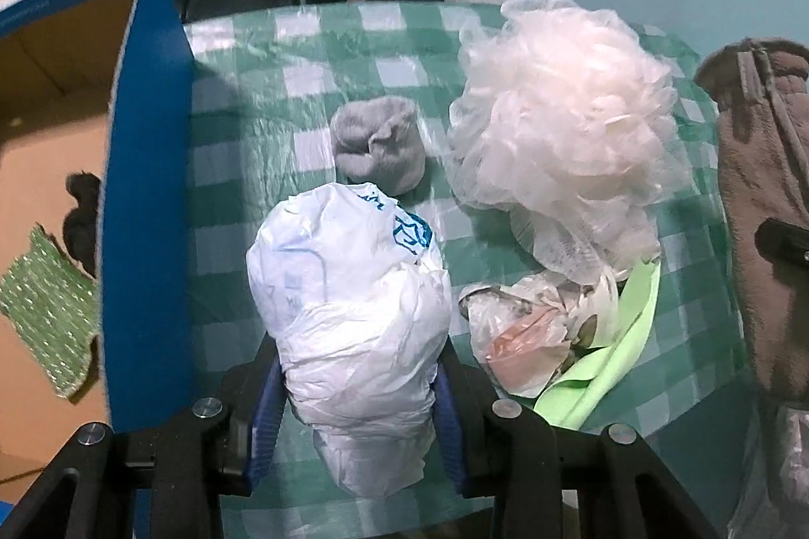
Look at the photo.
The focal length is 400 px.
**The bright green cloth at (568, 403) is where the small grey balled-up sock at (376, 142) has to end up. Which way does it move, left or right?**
right

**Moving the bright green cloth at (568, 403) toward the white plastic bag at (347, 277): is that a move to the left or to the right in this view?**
left

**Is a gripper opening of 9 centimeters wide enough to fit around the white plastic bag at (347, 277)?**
Yep.

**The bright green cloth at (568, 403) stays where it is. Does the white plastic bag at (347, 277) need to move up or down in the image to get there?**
down

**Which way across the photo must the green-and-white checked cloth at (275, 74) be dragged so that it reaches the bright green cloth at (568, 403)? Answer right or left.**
right

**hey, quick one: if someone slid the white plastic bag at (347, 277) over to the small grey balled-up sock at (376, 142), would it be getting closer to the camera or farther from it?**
farther

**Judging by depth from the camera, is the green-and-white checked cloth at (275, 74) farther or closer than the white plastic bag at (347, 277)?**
farther

